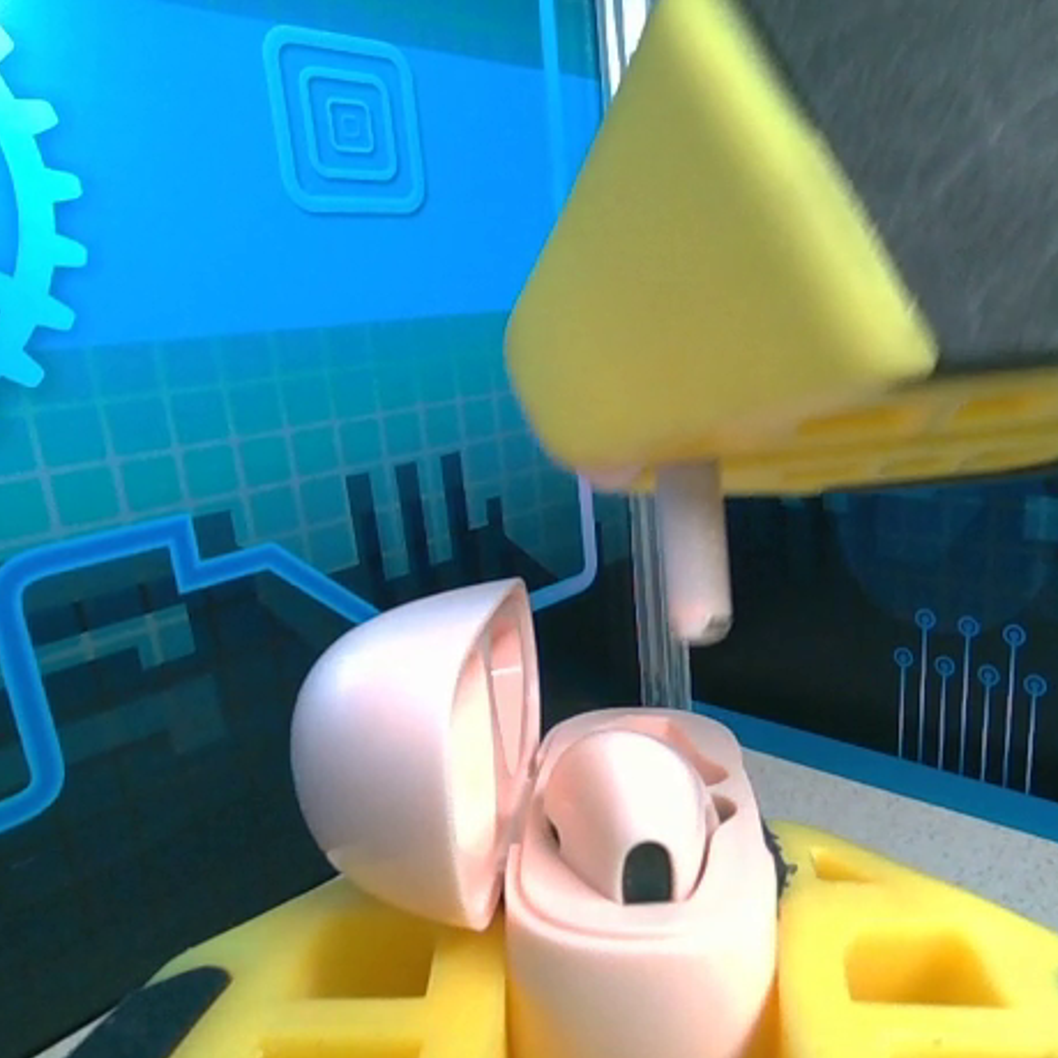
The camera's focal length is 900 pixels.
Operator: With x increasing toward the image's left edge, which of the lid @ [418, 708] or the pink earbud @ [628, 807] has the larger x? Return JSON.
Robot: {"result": "the lid"}
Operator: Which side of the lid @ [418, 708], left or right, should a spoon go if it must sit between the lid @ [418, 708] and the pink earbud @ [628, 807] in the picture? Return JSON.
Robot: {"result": "right"}
